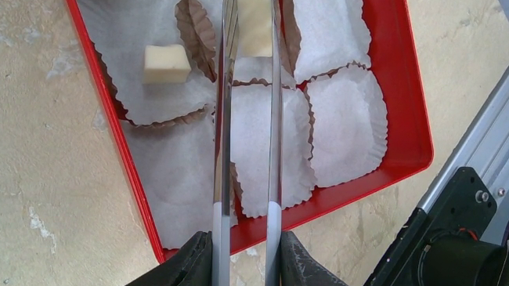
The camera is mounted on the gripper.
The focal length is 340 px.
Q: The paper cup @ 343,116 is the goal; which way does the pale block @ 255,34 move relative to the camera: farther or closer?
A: farther
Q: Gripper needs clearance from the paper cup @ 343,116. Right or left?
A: left
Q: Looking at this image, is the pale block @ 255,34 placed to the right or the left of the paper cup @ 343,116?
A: left
